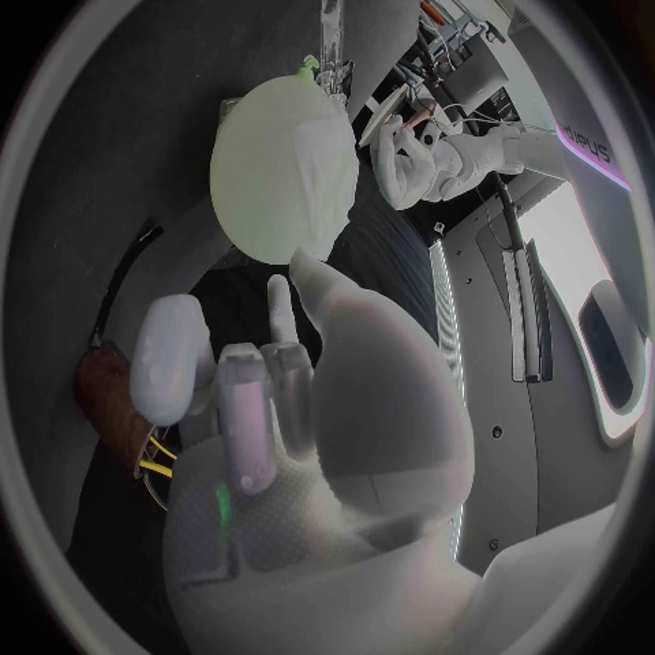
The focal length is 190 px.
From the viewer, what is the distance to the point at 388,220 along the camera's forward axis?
1.713m

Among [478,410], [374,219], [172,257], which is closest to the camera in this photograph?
[172,257]

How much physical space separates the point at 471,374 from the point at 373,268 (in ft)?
3.640

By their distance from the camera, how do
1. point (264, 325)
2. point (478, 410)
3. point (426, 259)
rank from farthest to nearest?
point (426, 259)
point (478, 410)
point (264, 325)

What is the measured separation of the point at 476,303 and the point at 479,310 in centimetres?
8.6

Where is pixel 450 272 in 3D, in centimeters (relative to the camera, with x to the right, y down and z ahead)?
(163.5, -56.2, 196.6)

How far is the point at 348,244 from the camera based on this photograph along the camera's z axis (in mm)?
1140

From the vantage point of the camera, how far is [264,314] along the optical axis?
67.9cm

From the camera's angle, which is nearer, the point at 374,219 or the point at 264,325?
the point at 264,325

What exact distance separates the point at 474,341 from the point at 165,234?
195.6 cm

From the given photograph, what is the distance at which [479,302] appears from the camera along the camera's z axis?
1.417 m

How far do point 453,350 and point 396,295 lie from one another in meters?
0.800

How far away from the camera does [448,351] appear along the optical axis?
1541mm

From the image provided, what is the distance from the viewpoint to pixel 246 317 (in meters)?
0.635

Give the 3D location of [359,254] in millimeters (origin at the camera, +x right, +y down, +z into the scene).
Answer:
(249, -391, 1180)

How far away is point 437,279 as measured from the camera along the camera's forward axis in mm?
2092

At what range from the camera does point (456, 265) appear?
75.72 inches

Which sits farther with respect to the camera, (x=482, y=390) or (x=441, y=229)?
(x=441, y=229)

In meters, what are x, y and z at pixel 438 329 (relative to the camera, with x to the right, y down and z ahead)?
(1.251, 0.019, 1.749)

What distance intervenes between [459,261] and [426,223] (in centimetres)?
78.2

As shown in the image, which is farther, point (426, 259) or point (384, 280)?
point (426, 259)

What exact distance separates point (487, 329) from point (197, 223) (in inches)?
76.41

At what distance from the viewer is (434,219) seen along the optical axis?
91.30 inches
